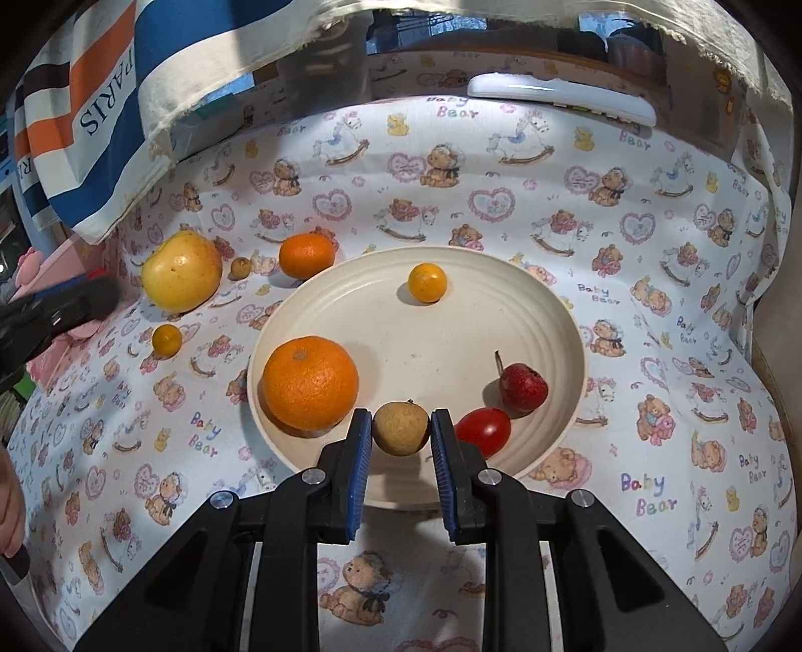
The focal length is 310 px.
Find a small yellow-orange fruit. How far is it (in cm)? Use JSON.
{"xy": [427, 282], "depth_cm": 20.8}
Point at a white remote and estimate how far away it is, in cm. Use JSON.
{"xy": [562, 98], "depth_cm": 13.6}
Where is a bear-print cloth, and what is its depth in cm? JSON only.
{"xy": [652, 281], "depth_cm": 21.2}
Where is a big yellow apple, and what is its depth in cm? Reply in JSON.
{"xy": [182, 277], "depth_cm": 23.0}
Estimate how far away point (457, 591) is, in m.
0.095
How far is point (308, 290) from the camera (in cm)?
21.6
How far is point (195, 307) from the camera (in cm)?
26.9
